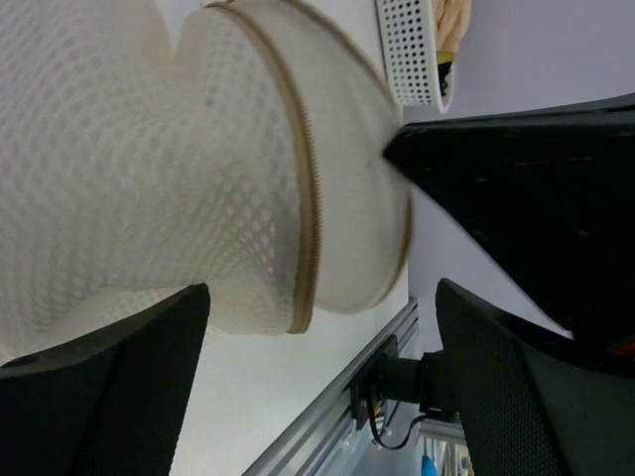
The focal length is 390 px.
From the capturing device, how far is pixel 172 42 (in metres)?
0.235

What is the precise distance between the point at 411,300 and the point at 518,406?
2.556ft

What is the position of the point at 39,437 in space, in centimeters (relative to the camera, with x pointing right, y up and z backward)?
(-4.6, -3.2, -6.2)

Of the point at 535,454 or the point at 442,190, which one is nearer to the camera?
the point at 535,454

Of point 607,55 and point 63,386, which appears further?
point 607,55

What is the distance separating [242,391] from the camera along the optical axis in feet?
0.982

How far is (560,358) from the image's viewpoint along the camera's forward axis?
0.076 meters

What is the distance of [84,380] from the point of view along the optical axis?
7.3 cm

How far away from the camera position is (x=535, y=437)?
7.9cm

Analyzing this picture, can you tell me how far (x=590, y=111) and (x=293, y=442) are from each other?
1.192ft

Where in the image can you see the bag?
(149, 169)

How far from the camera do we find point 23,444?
2.37 inches

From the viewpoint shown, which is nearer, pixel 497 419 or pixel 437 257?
pixel 497 419

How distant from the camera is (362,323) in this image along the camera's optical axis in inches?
21.61

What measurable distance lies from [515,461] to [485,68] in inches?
32.07

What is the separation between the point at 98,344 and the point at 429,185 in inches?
4.02

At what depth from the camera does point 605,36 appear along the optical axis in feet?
2.184

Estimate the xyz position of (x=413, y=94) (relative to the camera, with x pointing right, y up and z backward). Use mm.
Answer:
(152, 244, -652)
